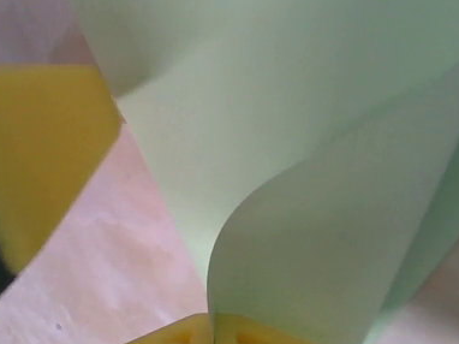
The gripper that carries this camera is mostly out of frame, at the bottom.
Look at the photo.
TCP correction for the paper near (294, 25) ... Right by 1.4cm, up by 5.7cm
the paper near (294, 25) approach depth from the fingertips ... 1.7cm
